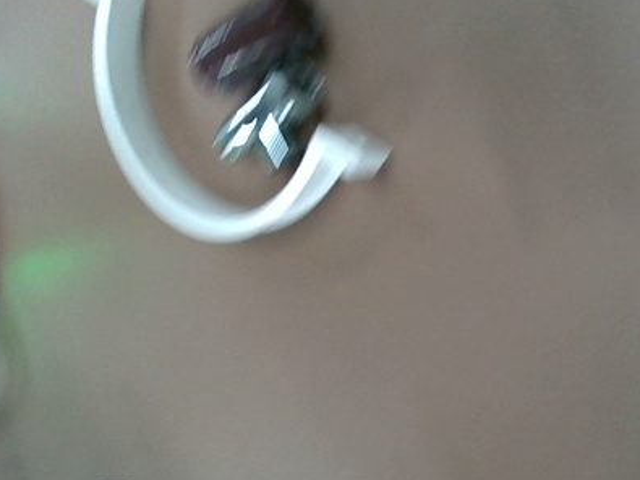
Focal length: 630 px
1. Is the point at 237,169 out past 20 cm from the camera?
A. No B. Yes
B
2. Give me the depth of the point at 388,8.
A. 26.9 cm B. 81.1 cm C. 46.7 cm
A
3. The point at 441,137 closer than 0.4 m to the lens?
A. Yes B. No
A
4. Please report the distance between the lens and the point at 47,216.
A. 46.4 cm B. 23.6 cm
A
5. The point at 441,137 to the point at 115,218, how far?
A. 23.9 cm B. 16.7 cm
A
